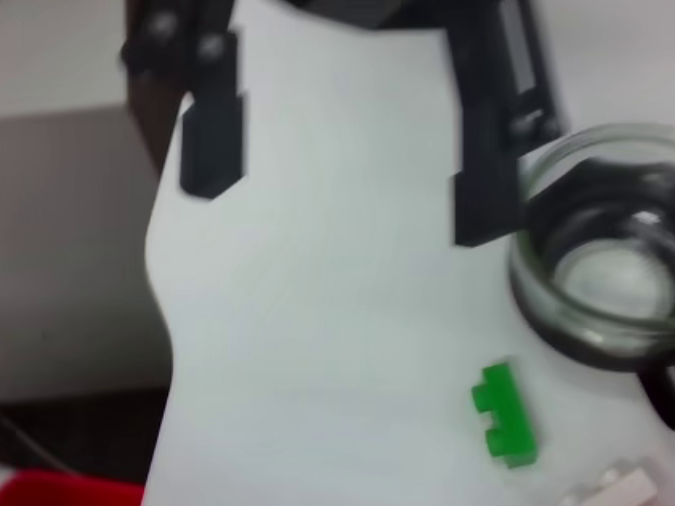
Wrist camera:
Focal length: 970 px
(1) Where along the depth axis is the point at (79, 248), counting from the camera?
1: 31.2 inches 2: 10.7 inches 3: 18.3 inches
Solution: 1
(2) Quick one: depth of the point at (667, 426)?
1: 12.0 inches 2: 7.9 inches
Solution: 1
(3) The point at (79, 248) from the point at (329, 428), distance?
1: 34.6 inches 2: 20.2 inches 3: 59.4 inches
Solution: 2
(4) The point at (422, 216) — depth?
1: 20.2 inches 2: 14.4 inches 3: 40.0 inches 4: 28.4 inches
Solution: 2
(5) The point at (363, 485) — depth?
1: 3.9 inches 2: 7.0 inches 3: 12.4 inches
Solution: 3
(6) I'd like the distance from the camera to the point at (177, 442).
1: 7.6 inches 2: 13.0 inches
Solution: 2
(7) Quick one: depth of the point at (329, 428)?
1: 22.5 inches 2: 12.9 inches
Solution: 2
